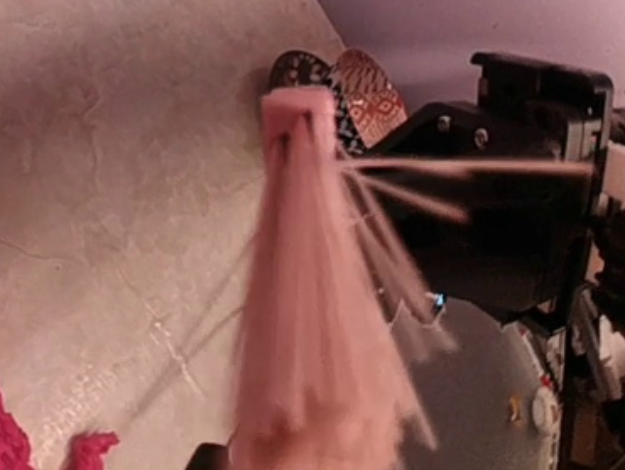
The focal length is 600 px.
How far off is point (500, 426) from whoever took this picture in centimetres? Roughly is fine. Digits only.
71

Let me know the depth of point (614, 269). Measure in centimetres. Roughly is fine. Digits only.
16

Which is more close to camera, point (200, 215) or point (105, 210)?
point (105, 210)

